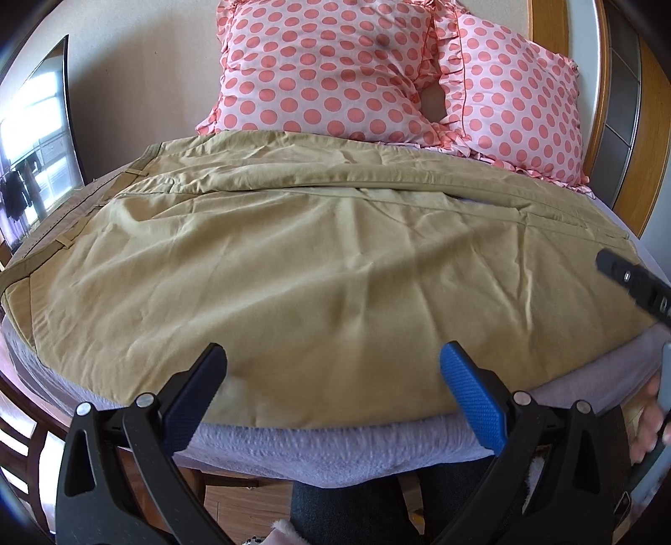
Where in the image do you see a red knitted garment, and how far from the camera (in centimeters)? Not visible.
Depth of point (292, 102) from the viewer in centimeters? 36.1 cm.
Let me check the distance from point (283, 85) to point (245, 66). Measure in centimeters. 10.4 cm.
